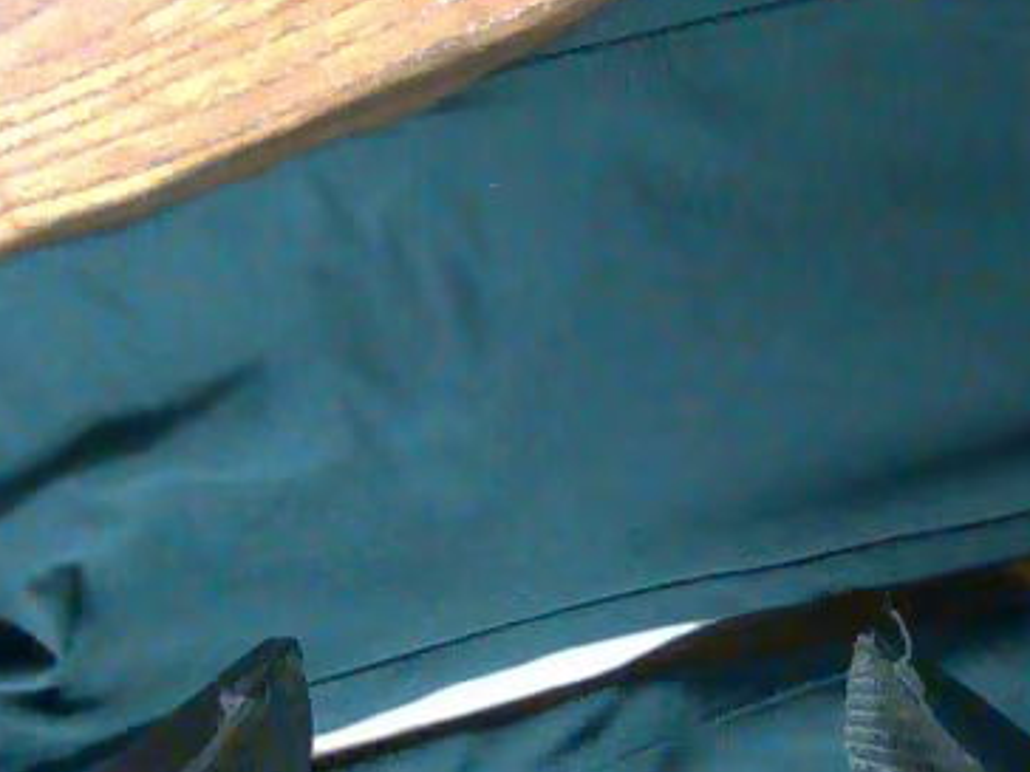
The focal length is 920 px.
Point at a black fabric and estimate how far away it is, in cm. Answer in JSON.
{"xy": [884, 281], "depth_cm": 18.3}
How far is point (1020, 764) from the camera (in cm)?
6.6
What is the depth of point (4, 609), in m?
0.285
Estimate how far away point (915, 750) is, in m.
0.076
